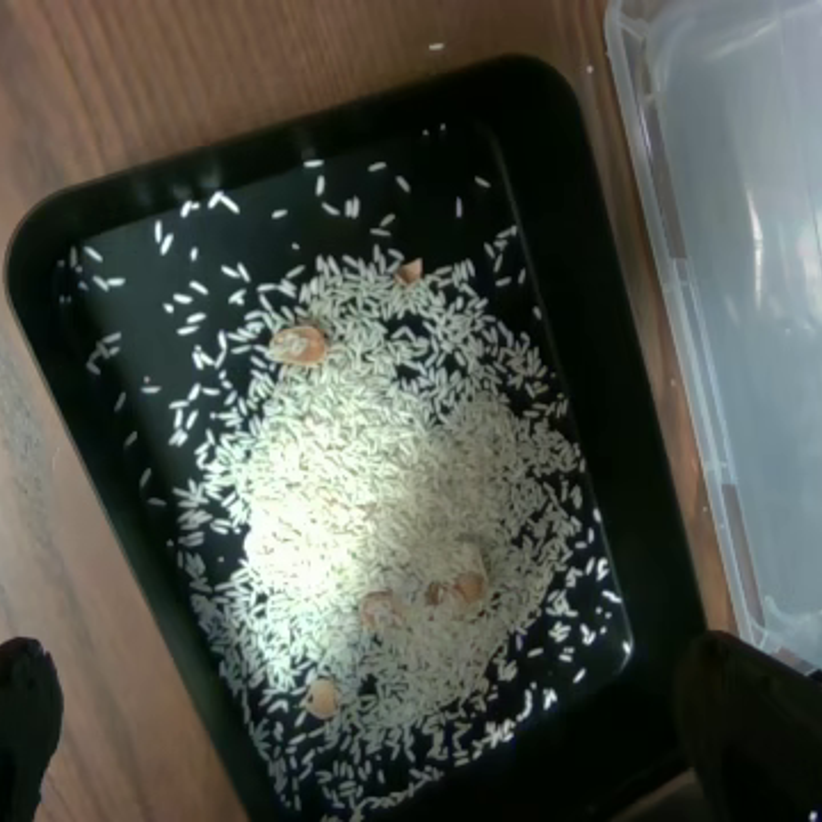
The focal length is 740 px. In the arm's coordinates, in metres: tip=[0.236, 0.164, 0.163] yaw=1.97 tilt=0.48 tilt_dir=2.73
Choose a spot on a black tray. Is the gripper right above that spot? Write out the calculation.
Black tray: pixel (592, 754)
Going straight down, the gripper lands at: (186, 446)
Offset right in the image ≈ 0.169 m
Offset up in the image ≈ -0.144 m
Image right, in the arm's axes = (cos(yaw), sin(yaw)) = (cos(1.97), sin(1.97)) = (-0.389, 0.921)
Image up, in the arm's axes = (-sin(yaw), cos(yaw)) = (-0.921, -0.389)
Move = offset right × image right + offset up × image up = 0.169 × (-0.389, 0.921) + (-0.144) × (-0.921, -0.389) = (0.067, 0.212) m
New position = tip + move = (0.236, 0.164) + (0.067, 0.212) = (0.303, 0.376) m
Distance to move = √(0.067² + 0.212²) = 0.222 m
Lined up (within 0.02 m)? 0.222 ≥ 0.02, so no
